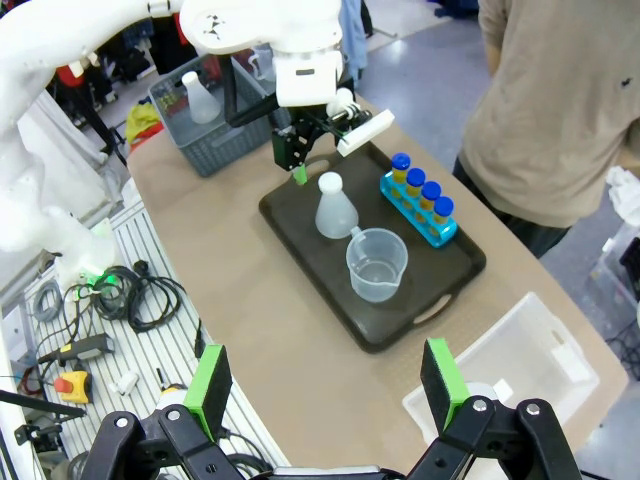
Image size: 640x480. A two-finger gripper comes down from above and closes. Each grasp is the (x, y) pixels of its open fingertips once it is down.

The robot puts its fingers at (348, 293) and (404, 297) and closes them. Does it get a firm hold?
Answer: No

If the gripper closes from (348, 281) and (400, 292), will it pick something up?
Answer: Yes

